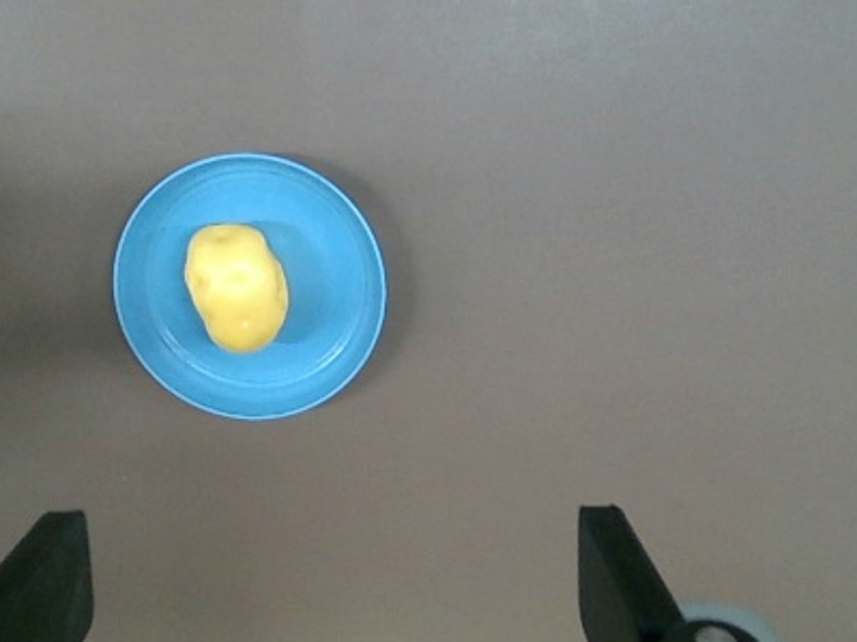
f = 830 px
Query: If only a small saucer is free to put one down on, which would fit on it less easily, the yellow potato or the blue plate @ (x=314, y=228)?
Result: The blue plate
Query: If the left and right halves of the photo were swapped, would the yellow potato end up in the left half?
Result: No
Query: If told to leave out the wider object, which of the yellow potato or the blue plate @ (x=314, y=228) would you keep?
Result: The yellow potato
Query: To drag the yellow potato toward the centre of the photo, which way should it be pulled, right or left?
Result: Right
